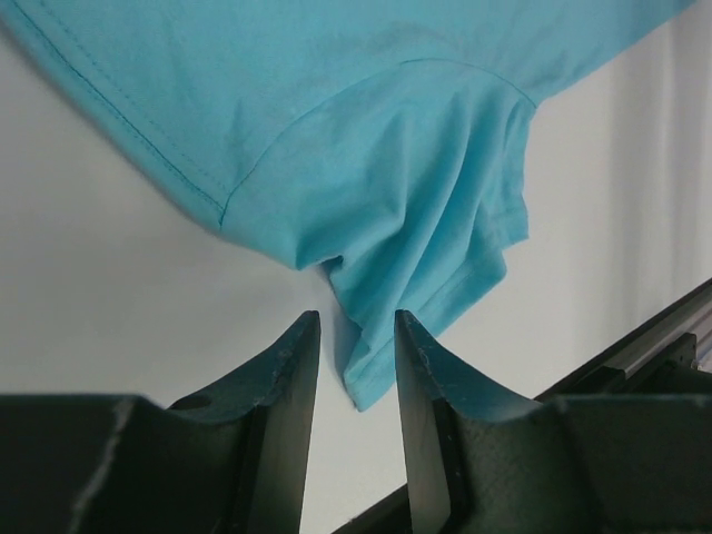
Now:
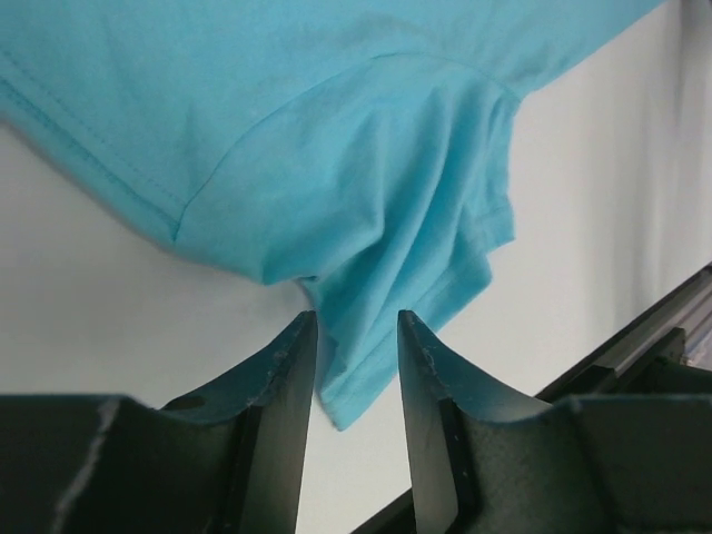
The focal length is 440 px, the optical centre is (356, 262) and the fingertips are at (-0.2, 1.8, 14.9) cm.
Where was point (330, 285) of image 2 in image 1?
[356, 271]
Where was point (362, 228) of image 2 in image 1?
[386, 219]
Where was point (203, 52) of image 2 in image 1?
[250, 55]
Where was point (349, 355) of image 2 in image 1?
[373, 339]
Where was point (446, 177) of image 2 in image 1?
[464, 176]
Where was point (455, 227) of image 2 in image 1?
[472, 223]
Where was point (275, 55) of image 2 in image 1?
[312, 59]
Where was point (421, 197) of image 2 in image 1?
[440, 193]
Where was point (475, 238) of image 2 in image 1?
[491, 235]
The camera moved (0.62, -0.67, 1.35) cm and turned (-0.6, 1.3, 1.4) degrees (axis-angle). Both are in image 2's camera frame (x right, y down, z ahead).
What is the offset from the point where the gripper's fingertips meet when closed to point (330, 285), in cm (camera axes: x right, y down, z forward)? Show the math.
Same point in image 1: (356, 271)
Lens distortion: small
Without the rotation = (356, 271) rotated by (0.6, -1.3, -1.4) degrees = (346, 267)
Disparity in y = 267 - 285 = -18 px
Pixels from centre = 267 - 262 = 5 px
Depth = (focal length * move down - pixels from centre * move ahead) / disparity = (440 * (-0.67) - 5 * 1.35) / (-18) = (-294.8 - 6.75) / (-18) = -301.55 / (-18) = 16.8 cm
Right of the camera = (x - centre x) * depth / focal length = (330 - 356) * 16.8 / 440 = -1.0 cm
Down from the camera = (y - centre y) * depth / focal length = (285 - 262) * 16.8 / 440 = 0.9 cm
Offset = (right, down, depth) - fingertips = (-1.0, 0.9, 16.8) - (-0.2, 1.8, 14.9) = (-0.8, -0.9, 1.9) cm
Between the fingers? no
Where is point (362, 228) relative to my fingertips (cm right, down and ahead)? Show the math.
Same point in image 1: (386, 219)
Lens distortion: small
Without the rotation = (386, 219) rotated by (0.6, -1.3, -1.4) degrees = (375, 214)
Disparity in y = 214 - 228 = -14 px
Pixels from centre = 214 - 262 = -48 px
Depth = (focal length * move down - pixels from centre * move ahead) / disparity = (440 * (-0.67) - (-48) * 1.35) / (-14) = (-294.8 - (-64.8)) / (-14) = -230 / (-14) = 16.4 cm
Right of the camera = (x - centre x) * depth / focal length = (362 - 356) * 16.4 / 440 = 0.2 cm
Down from the camera = (y - centre y) * depth / focal length = (228 - 262) * 16.4 / 440 = -1.3 cm
Offset = (right, down, depth) - fingertips = (0.2, -1.3, 16.4) - (-0.2, 1.8, 14.9) = (0.4, -3.1, 1.5) cm
Between the fingers? no
